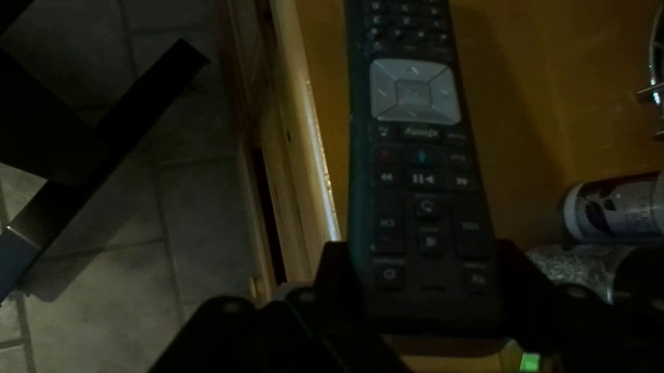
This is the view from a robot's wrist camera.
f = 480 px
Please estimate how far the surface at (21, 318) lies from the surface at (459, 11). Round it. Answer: 102 centimetres
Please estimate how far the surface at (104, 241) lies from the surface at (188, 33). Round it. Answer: 48 centimetres
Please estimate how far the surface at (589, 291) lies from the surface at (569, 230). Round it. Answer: 20 centimetres
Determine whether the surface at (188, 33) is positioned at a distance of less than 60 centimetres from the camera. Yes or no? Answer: no
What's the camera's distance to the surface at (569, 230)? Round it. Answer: 30 centimetres
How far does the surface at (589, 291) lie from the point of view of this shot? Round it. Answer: 12 centimetres
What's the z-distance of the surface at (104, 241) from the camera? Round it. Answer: 100 centimetres
